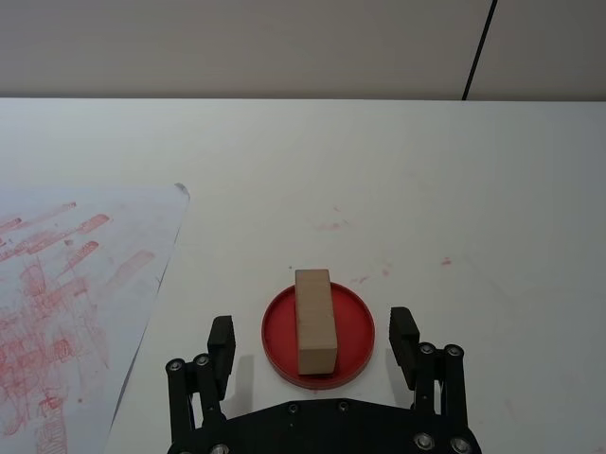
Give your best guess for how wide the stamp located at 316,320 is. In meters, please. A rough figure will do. 0.02 meters
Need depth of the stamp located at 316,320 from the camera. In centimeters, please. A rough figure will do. 19 centimeters
